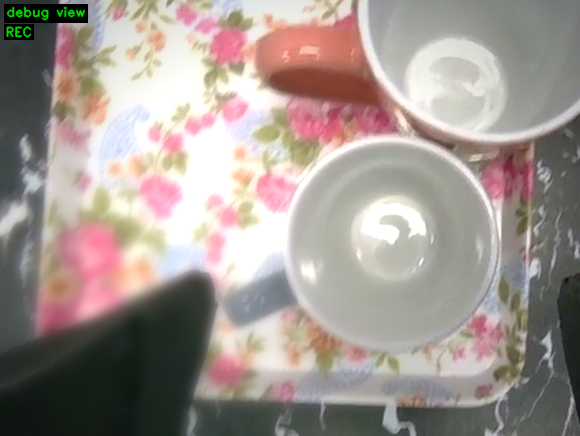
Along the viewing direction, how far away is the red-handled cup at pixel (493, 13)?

9.6 inches

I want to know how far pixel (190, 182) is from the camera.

11.8 inches

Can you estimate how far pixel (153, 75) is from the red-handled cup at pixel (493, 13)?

6.2 inches

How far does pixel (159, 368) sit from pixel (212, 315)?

1.3 inches

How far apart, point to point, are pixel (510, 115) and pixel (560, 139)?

1.3 inches

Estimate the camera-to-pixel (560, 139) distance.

10.8 inches

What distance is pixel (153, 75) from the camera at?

12.0 inches

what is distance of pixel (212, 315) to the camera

6.3 inches

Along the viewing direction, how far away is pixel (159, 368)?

5.0 inches

